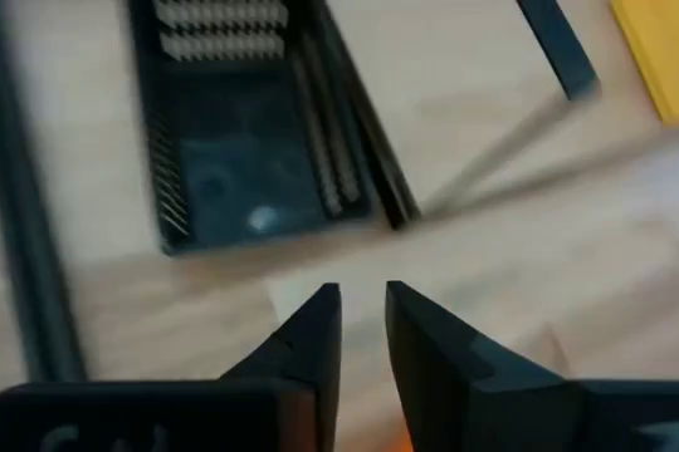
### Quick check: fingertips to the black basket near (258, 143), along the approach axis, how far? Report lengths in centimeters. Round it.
18

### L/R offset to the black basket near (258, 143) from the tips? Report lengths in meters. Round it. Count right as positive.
-0.06

